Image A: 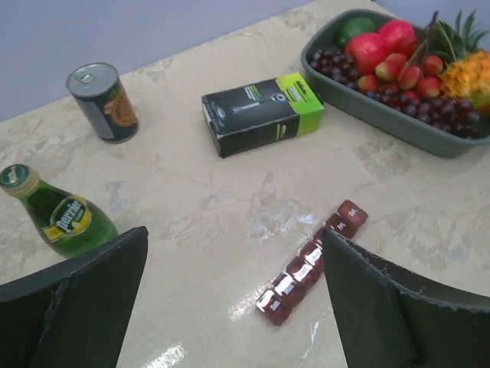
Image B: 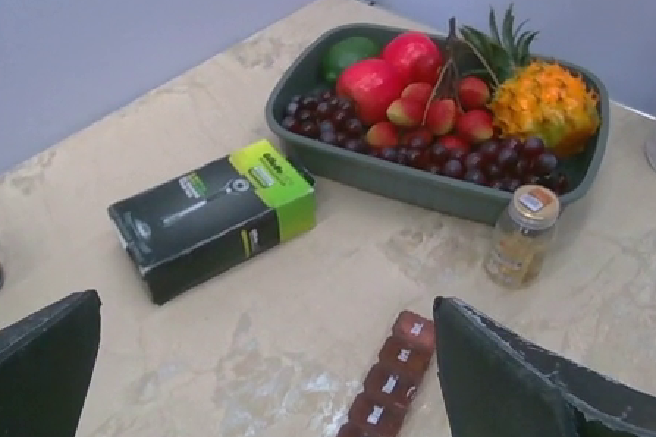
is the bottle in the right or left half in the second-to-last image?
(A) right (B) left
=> B
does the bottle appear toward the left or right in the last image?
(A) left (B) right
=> B
